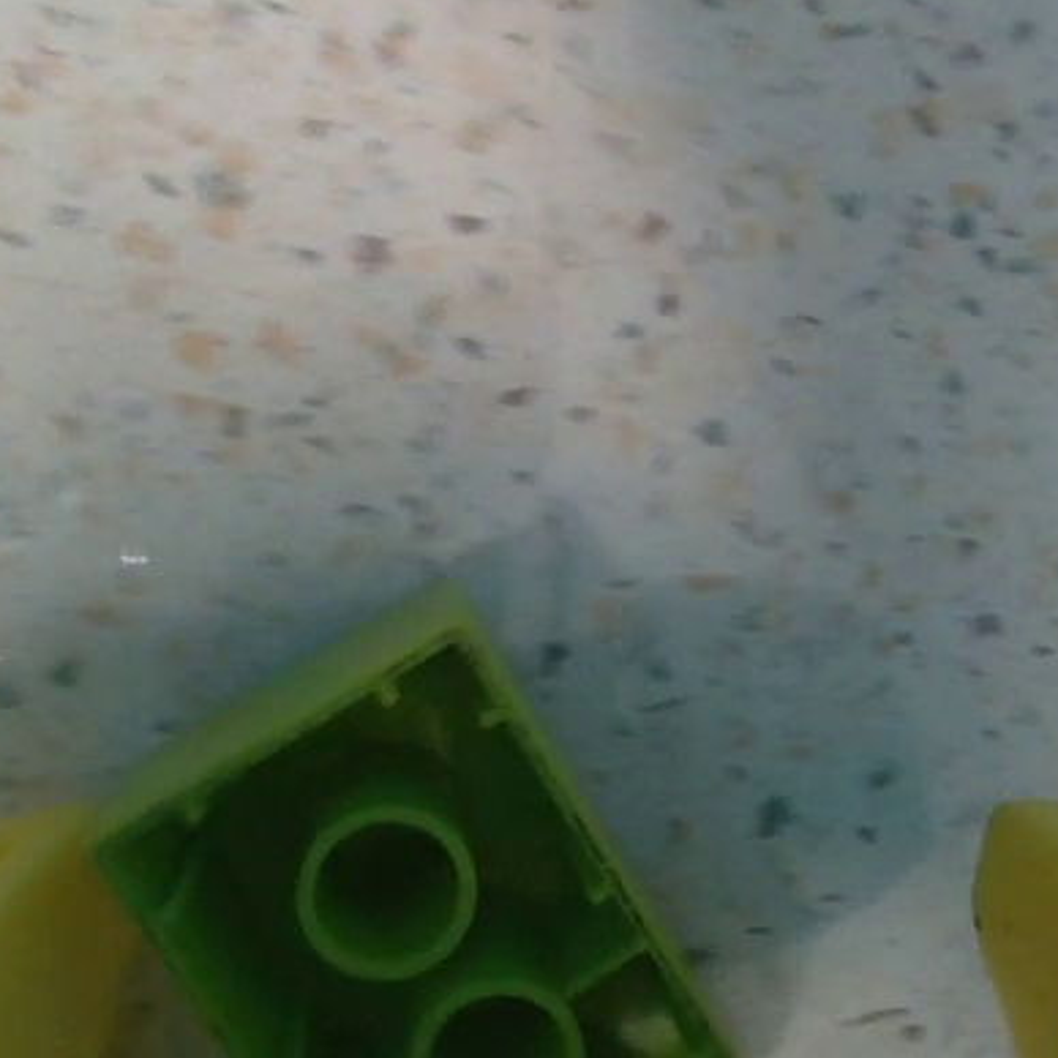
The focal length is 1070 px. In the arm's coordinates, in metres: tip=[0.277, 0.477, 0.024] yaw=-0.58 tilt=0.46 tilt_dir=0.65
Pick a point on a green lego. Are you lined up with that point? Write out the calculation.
Green lego: at (366, 868)
Going straight down, the gripper lands at: (543, 828)
Offset right in the picture ≈ -0.016 m
Offset up in the picture ≈ -0.003 m
Picture right, in the arm's axes = (cos(yaw), sin(yaw)) = (cos(-0.58), sin(-0.58)) = (0.836, -0.548)
Picture up, in the arm's axes = (-sin(yaw), cos(yaw)) = (0.548, 0.836)
Move = offset right × picture right + offset up × picture up = -0.016 × (0.836, -0.548) + (-0.003) × (0.548, 0.836) = (-0.015, 0.006) m
New position = tip + move = (0.277, 0.477) + (-0.015, 0.006) = (0.262, 0.483) m
Length of the move = √((-0.015)² + 0.006²) = 0.016 m
Lined up (within 0.02 m)? 0.016 < 0.02, so yes
